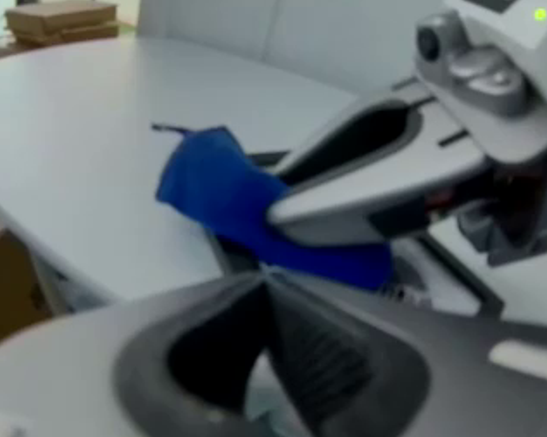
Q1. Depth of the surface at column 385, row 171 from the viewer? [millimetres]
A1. Roughly 99 millimetres

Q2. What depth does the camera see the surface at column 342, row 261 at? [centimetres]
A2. Roughly 14.2 centimetres

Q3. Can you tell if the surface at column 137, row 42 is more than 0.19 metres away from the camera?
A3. Yes

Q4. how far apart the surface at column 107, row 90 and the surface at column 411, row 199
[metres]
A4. Roughly 0.332 metres

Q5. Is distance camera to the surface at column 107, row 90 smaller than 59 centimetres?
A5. Yes

